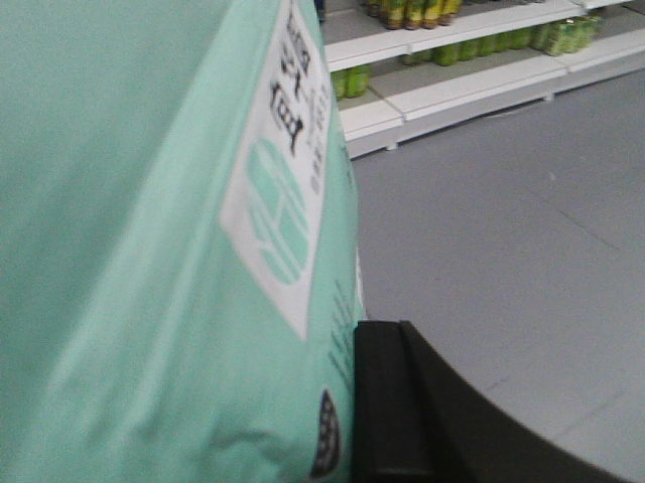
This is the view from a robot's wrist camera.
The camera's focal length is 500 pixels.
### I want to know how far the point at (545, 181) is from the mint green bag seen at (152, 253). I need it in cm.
201.1 cm

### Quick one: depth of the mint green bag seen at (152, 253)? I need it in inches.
3.1 in

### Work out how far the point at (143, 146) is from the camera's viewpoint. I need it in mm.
99 mm

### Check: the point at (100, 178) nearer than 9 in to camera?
yes

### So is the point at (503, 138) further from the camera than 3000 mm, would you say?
no

